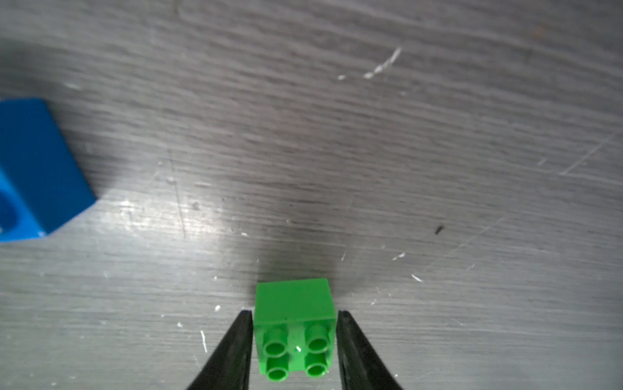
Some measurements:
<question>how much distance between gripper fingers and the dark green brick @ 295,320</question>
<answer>0.4 in</answer>
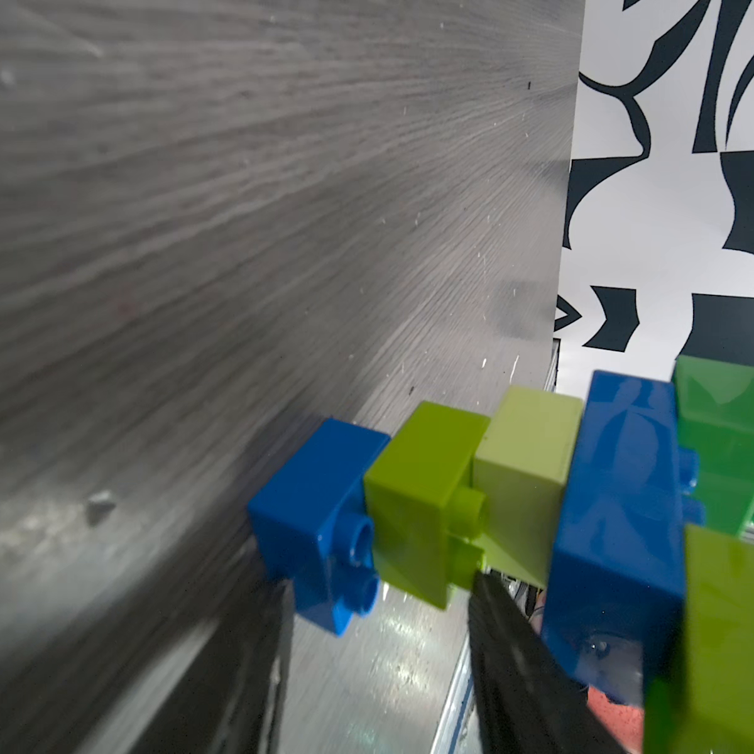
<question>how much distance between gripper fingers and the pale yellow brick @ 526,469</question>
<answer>1.8 in</answer>
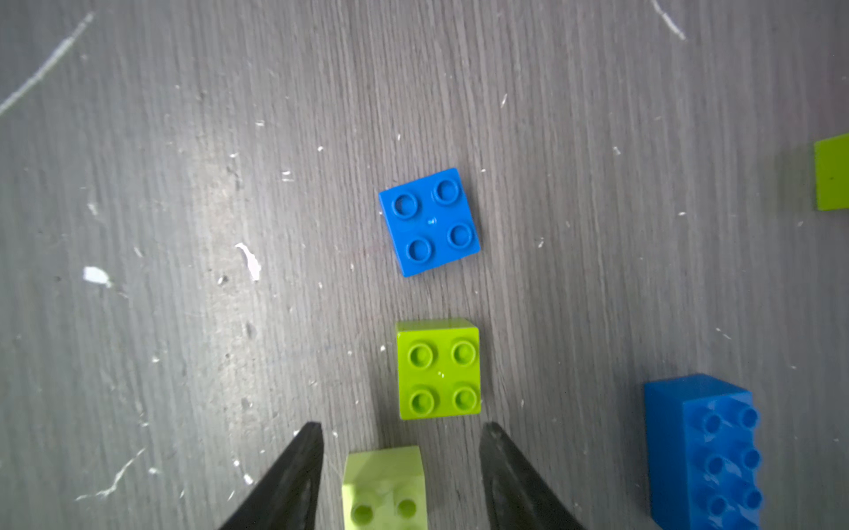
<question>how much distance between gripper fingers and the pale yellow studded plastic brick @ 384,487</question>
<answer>1.3 in</answer>
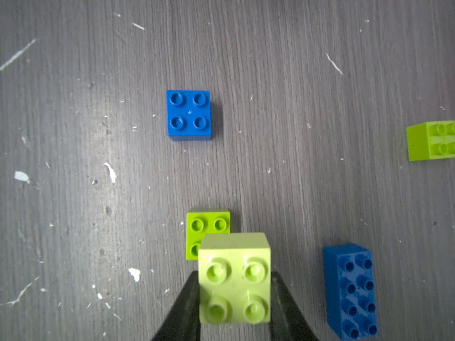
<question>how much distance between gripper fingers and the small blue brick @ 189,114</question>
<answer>4.2 in</answer>
